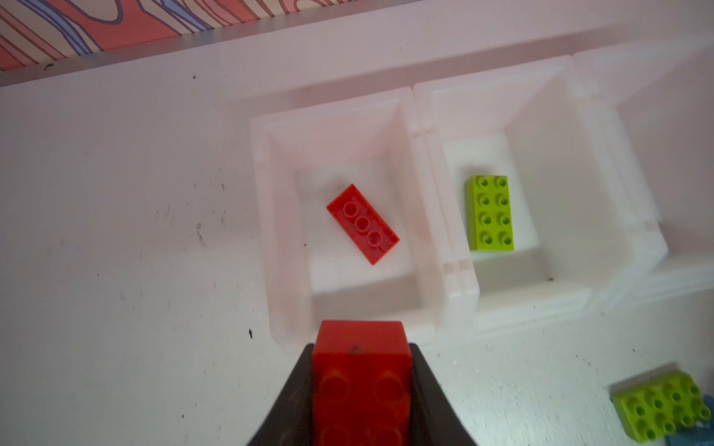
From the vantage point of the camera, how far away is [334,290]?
0.758ft

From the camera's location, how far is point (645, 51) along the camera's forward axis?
186 millimetres

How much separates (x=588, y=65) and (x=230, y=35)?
366mm

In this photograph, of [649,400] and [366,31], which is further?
[366,31]

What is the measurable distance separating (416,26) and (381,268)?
0.259 m

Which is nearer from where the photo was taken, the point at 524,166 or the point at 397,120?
the point at 397,120

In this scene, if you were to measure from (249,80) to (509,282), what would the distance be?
33.1 cm

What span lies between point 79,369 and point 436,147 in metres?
0.356

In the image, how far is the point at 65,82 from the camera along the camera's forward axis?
0.282m

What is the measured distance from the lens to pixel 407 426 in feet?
0.246

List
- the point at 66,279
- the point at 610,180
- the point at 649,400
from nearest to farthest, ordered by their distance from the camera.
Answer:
the point at 610,180 → the point at 649,400 → the point at 66,279

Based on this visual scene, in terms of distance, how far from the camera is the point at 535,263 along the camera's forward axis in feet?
0.763

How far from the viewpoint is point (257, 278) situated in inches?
9.34

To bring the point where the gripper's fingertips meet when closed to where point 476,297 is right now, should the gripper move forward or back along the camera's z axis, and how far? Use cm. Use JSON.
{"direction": "forward", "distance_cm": 6.3}

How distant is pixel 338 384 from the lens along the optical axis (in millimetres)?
74

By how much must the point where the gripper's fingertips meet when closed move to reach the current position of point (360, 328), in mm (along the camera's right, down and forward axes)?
(1, -15, -7)

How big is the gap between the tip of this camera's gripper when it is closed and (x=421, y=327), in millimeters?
104

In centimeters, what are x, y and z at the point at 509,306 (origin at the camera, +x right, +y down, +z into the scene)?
(11.2, 6.1, 18.7)

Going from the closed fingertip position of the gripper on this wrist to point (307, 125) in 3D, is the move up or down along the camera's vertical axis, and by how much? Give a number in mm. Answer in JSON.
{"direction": "up", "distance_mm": 115}

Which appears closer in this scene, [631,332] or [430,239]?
[430,239]

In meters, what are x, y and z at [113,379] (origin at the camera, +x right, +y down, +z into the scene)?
(-0.221, 0.135, 0.224)

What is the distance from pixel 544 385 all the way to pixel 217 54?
0.453 meters

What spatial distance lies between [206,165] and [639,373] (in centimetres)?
44.1

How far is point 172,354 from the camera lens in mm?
227

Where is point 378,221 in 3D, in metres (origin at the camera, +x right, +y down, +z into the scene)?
(0.017, 0.002, 0.219)

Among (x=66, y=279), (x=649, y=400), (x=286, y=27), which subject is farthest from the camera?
(x=286, y=27)

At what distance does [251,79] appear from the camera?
0.912 feet
